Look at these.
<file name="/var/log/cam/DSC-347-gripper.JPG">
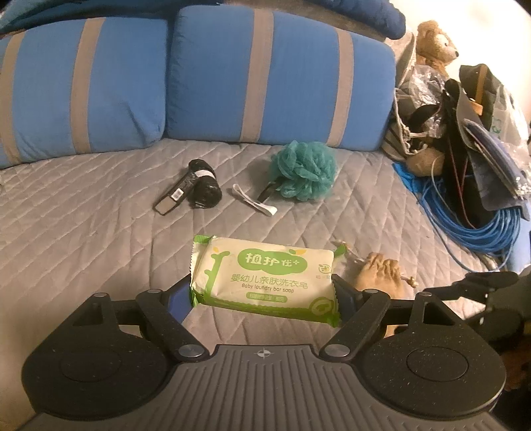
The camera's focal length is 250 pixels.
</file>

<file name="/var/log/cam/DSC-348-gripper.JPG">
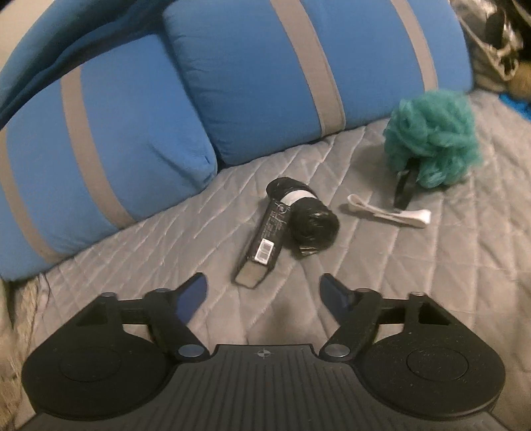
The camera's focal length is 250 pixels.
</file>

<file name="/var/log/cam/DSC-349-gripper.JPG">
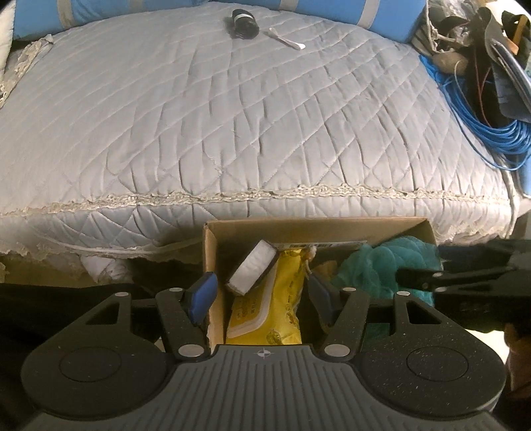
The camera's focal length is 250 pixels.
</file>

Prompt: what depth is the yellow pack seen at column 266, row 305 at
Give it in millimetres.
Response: 217

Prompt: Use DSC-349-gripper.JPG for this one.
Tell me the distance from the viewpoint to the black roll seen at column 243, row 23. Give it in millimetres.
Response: 364

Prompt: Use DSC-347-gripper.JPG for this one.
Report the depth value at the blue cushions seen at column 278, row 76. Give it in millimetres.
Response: 474

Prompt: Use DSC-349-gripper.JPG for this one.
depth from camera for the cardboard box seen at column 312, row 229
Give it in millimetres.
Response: 248

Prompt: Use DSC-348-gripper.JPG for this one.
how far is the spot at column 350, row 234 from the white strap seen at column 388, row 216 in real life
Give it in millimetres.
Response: 44

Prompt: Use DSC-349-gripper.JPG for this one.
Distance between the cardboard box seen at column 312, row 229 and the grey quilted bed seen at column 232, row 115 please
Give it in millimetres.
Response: 172

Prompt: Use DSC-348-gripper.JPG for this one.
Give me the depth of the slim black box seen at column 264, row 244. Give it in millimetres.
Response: 199

